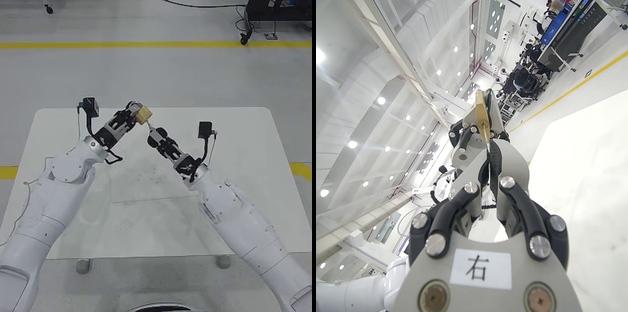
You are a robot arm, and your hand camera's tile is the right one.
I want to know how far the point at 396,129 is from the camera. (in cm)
448.9cm.
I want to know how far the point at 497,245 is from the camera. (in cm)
6.4cm.
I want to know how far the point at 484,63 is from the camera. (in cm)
619.0cm.
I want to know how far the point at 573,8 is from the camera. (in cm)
144.9cm.
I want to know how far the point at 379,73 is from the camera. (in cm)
302.5cm.
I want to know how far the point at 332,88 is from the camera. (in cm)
244.8cm.
